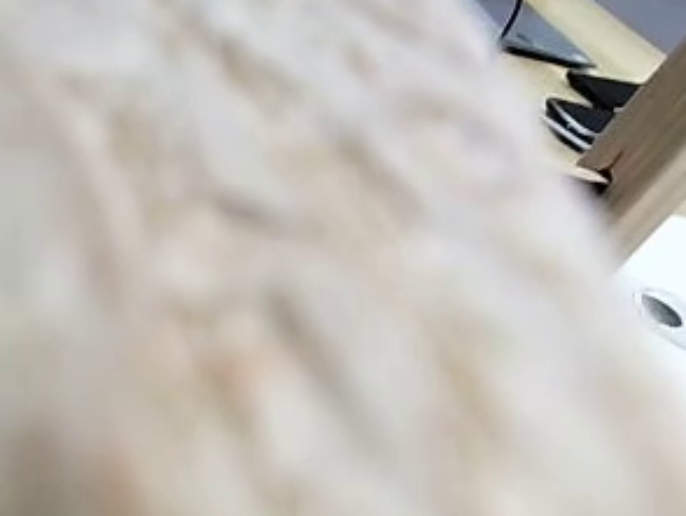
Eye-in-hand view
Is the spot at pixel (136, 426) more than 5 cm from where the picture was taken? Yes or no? yes
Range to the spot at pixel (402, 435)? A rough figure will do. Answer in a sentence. I'd estimate 9 cm.
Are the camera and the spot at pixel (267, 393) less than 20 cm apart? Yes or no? yes
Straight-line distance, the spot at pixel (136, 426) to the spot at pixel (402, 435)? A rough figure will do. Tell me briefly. Around 3 cm.
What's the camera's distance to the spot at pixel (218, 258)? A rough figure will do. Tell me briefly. 10 cm.
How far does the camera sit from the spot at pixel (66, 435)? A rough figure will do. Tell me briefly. Estimated at 7 cm.
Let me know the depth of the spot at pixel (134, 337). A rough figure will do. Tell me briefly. Close to 8 cm.
